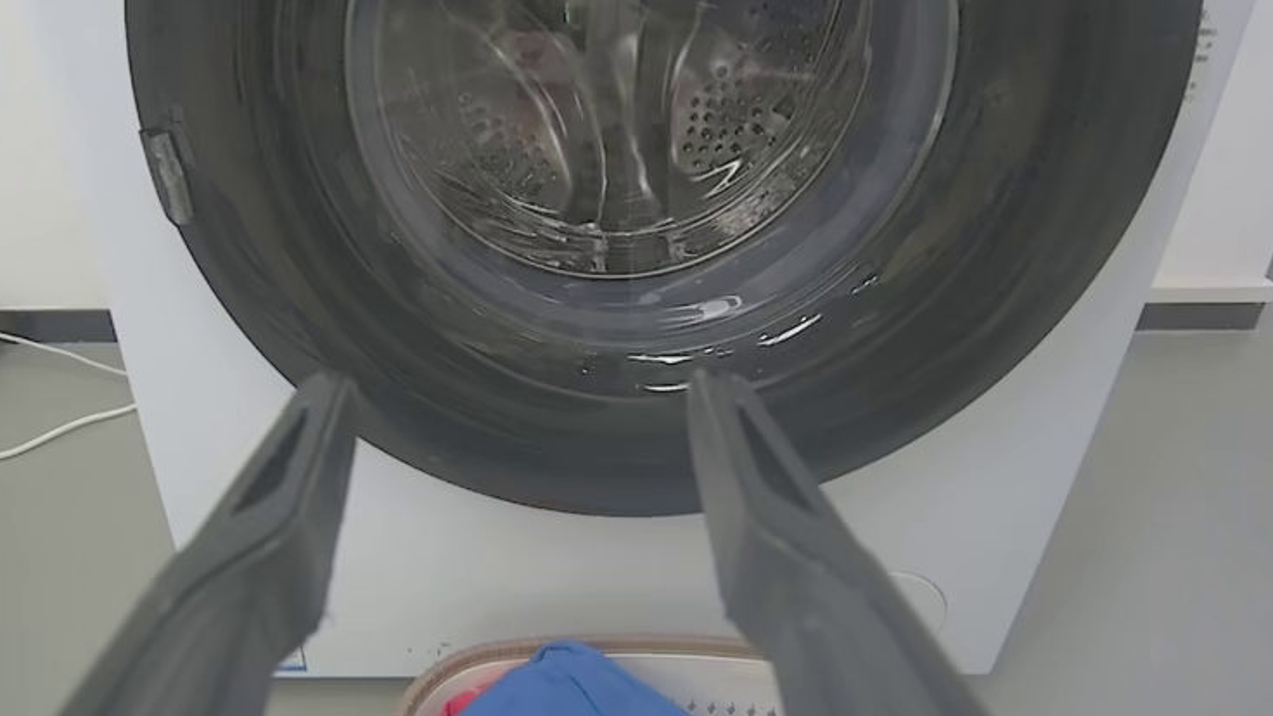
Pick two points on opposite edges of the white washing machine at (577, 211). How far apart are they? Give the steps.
Physical size ≈ 59.4 cm
Endpoints: (89, 211), (1175, 211)
Size in the image = 1175 − 89 = 1086 px
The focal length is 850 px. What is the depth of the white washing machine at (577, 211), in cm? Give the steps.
Depth = focal length × physical size / size in the image = 850 × 59.4 / 1086 = 46.5 cm
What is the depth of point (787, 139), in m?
0.48
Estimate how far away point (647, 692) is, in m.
0.51
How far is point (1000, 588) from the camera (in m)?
0.61
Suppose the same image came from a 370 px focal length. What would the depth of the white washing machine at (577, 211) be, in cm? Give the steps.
Depth = focal length × physical size / size in the image = 370 × 59.4 / 1086 = 20.2 cm
